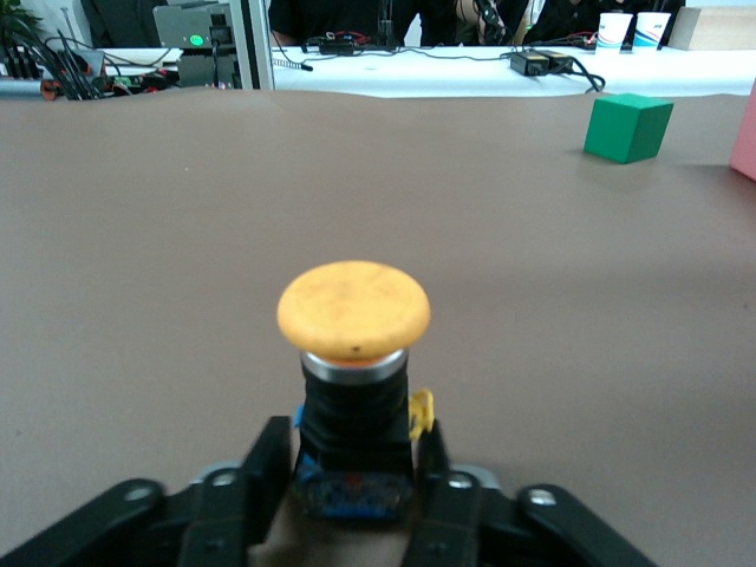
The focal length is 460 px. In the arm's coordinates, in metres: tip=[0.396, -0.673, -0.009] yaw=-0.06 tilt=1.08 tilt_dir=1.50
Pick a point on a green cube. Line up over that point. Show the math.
Green cube: at (629, 123)
Where the gripper would land: (352, 461)
Error right in the image ≈ 0.232 m
Error up in the image ≈ 0.314 m
Image right, in the arm's axes = (cos(yaw), sin(yaw)) = (cos(-0.06), sin(-0.06)) = (0.998, -0.060)
Image up, in the arm's axes = (-sin(yaw), cos(yaw)) = (0.060, 0.998)
Move = error right · image right + error up · image up = 0.232 · (0.998, -0.060) + 0.314 · (0.060, 0.998) = (0.250, 0.299) m
Goal = tip + move = (0.396, -0.673) + (0.250, 0.299) = (0.646, -0.374) m
Distance to move = √(0.250² + 0.299²) = 0.390 m
Lined up before moving (within 0.02 m)? 0.390 ≥ 0.02, so no
